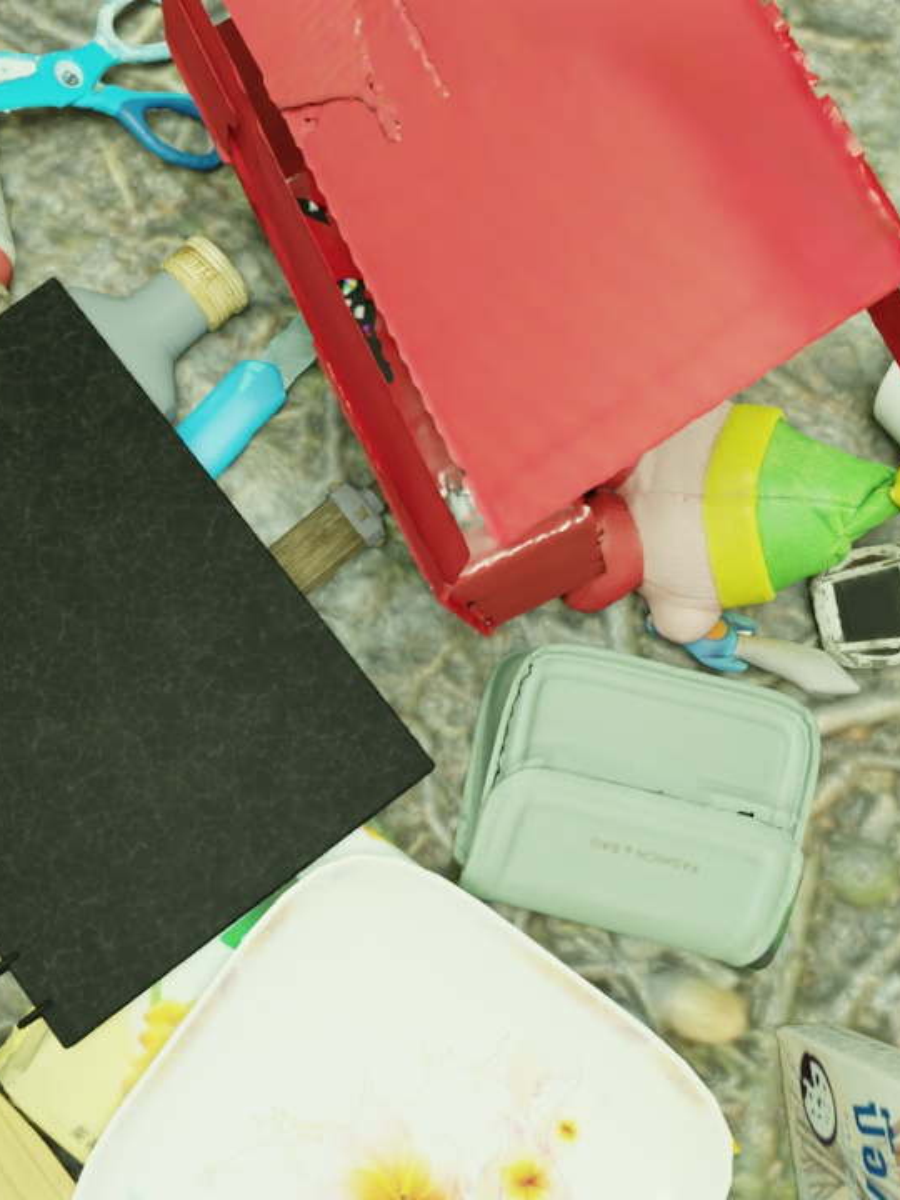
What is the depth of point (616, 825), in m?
0.549
